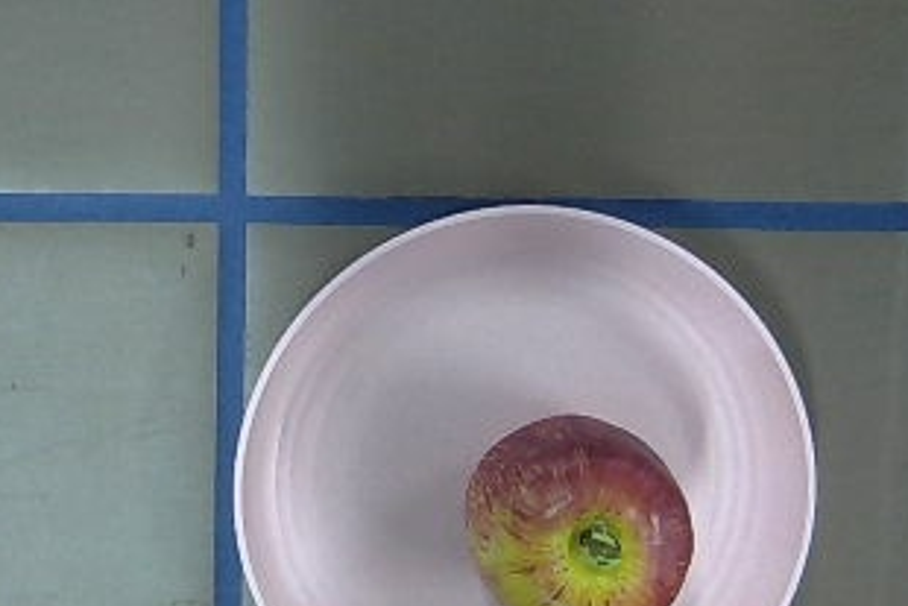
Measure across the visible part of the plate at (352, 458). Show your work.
Actual size ≈ 19.9 cm
Edge pixels: (235, 490), (815, 490)
Apparent size = 815 − 235 = 580 px
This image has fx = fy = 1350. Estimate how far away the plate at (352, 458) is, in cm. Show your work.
Distance = focal length × actual size ÷ apparent size = 1350 × 19.9 ÷ 580 = 46.3 cm
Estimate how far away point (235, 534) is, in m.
0.49
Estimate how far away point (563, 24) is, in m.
0.47
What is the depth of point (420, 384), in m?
0.48
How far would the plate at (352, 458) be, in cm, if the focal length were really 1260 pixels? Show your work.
Distance = focal length × actual size ÷ apparent size = 1260 × 19.9 ÷ 580 = 43.2 cm
